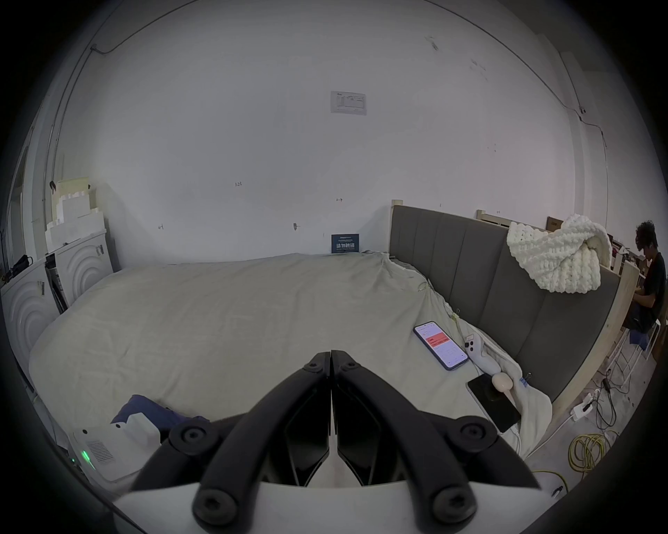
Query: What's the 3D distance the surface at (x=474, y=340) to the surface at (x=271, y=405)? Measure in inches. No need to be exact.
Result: 20 inches.
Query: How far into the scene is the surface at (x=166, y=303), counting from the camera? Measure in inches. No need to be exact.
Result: 23 inches.
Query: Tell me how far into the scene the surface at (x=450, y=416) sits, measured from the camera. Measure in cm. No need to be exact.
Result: 26 centimeters.
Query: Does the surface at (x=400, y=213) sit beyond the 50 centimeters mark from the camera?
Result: Yes.
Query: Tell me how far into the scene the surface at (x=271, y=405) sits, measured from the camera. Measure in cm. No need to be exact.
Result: 6 centimeters.
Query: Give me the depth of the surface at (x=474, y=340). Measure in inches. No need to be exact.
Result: 15 inches.
